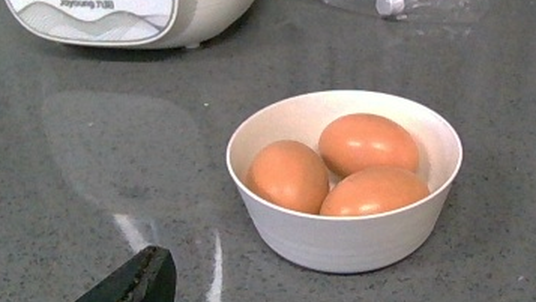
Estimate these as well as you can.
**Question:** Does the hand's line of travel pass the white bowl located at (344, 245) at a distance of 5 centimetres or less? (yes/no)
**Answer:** No

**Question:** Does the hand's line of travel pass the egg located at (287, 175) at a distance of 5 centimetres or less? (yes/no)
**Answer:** No

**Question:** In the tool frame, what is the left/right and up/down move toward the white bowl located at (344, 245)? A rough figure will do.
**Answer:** Left 1 centimetre and down 11 centimetres

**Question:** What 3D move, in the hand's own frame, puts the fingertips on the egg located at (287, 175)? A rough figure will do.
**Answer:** Left 4 centimetres, down 10 centimetres, forward 17 centimetres

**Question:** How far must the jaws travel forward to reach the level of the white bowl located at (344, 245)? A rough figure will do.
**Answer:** 13 centimetres

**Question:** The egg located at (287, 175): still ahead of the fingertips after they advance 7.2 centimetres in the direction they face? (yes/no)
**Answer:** Yes

